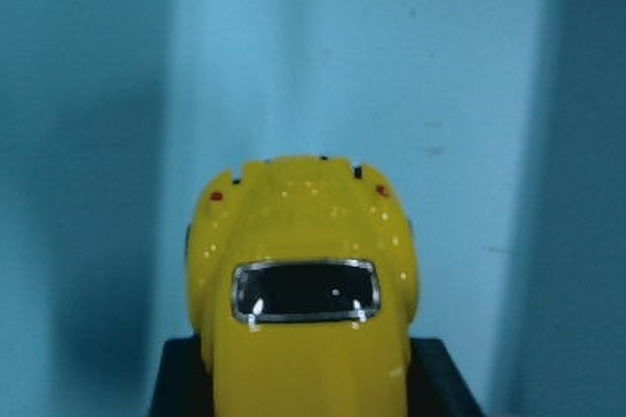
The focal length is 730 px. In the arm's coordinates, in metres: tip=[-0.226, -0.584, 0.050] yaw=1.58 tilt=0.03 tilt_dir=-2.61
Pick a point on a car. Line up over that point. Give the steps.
Car: at (300, 246)
Spot straight below the gripper: (304, 386)
Gap right in the image ≈ -0.002 m
Gap up in the image ≈ 0.034 m
Image right, in the arm's axes = (cos(yaw), sin(yaw)) = (cos(1.58), sin(1.58)) = (-0.009, 1.000)
Image up, in the arm's axes = (-sin(yaw), cos(yaw)) = (-1.000, -0.009)
Move = gap right * image right + gap up * image up = -0.002 * (-0.009, 1.000) + 0.034 * (-1.000, -0.009) = (-0.034, -0.002) m
Target = tip + move = (-0.226, -0.584) + (-0.034, -0.002) = (-0.260, -0.586) m
Length of the move = sqrt((-0.034)^2 + (-0.002)^2) = 0.034 m
Lined up already (within 0.02 m)? 0.034 >= 0.02, so no
